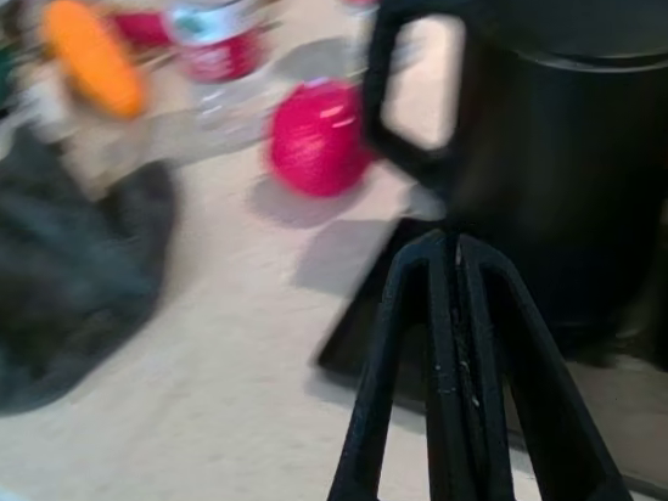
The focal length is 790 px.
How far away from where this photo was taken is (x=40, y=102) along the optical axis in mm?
616

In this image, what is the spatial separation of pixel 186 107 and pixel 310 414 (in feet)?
0.99

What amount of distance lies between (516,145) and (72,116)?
392mm

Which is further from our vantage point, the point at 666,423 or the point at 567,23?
the point at 666,423

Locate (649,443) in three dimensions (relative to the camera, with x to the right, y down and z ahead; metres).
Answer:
(0.169, 0.104, 0.406)

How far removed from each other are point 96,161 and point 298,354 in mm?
241

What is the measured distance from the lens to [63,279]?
1.631ft

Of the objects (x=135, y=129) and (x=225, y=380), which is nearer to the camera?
(x=225, y=380)

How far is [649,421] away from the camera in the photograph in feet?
1.36

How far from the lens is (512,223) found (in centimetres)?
42.5

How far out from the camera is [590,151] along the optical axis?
14.80 inches

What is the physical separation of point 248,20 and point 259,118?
0.254 ft

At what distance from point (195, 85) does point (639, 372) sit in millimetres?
352

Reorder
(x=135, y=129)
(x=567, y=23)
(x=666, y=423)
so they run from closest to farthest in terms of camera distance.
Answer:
(x=567, y=23), (x=666, y=423), (x=135, y=129)

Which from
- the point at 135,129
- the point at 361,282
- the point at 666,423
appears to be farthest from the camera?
the point at 135,129

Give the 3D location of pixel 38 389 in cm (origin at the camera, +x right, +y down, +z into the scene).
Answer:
(-16.9, 8.1, 45.6)

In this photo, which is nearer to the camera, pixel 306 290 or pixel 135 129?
pixel 306 290

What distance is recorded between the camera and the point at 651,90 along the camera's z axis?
1.146 feet

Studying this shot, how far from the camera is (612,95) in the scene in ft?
1.15

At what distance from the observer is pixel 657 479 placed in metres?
0.39

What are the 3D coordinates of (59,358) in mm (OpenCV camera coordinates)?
(-161, 64, 466)

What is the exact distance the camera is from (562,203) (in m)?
0.40

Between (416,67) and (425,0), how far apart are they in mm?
273
